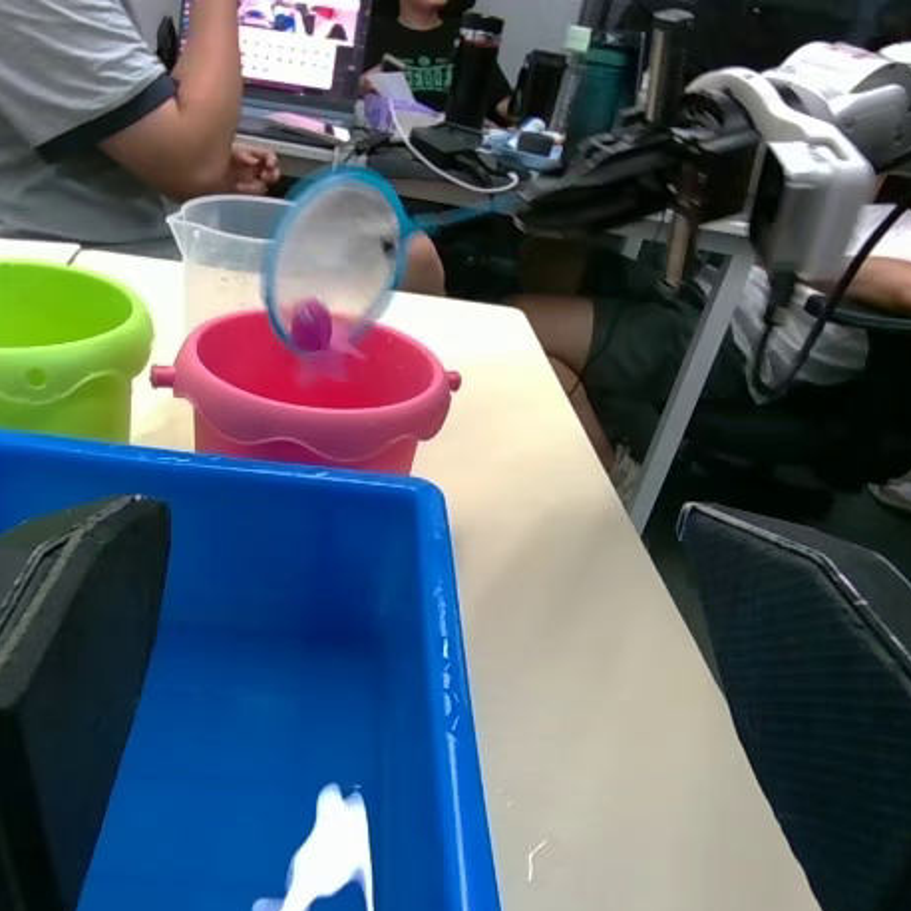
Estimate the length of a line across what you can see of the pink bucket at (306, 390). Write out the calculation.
Actual span: about 12.5 cm
Endpoints: (151, 375), (448, 405)
Span in the image = sqrt((448 - 151)^2 + (405 - 375)^2) = 299 px
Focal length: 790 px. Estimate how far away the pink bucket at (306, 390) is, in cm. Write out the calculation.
Depth = focal length * actual span / span in the image = 790 * 12.5 / 299 = 33.0 cm
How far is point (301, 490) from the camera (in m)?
0.277
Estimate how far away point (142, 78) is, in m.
0.848
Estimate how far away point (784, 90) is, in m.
0.334
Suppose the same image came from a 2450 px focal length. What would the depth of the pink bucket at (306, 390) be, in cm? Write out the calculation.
Depth = focal length * actual span / span in the image = 2450 * 12.5 / 299 = 102.4 cm
